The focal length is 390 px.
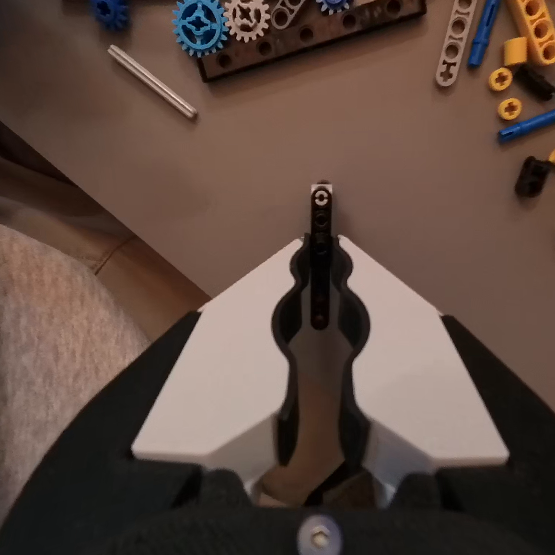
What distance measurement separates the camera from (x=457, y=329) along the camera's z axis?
8.6 centimetres

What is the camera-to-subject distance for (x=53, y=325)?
7.66 inches

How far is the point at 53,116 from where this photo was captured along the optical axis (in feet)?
0.582

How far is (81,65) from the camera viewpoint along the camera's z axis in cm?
16.8

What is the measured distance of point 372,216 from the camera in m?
0.164

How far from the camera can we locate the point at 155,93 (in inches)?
6.52

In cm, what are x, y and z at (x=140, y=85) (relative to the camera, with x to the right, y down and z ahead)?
(-5.4, -8.0, 16.6)

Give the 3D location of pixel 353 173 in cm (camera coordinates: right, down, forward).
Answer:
(3.4, -4.5, 16.0)

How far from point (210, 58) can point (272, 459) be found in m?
0.142

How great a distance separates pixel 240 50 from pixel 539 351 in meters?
0.184

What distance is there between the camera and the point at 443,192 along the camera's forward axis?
6.08 inches

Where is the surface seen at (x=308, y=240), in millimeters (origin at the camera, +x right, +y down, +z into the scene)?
(13, -14, 139)

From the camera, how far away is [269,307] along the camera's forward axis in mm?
97

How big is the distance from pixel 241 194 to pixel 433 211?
8.4 cm

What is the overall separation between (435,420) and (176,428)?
0.151 feet

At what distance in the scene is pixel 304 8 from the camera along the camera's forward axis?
5.48 inches
